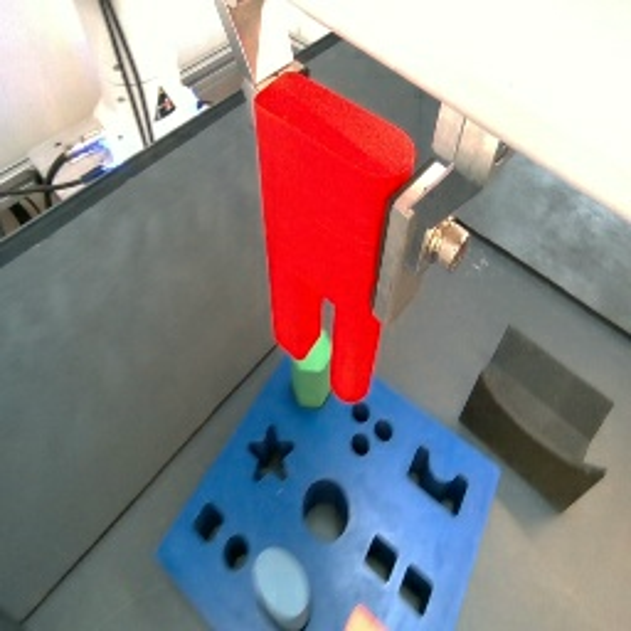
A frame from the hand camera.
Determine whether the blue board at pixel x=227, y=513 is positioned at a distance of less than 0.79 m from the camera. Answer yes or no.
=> Yes
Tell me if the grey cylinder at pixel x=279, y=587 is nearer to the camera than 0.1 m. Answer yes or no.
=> No
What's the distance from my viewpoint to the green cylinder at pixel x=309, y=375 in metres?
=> 0.363 m
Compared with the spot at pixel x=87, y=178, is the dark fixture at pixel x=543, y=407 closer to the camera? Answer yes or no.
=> Yes
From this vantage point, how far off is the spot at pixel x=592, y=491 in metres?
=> 0.402 m
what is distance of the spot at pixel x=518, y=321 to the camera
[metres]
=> 0.510 m
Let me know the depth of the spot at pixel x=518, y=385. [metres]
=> 0.456 m
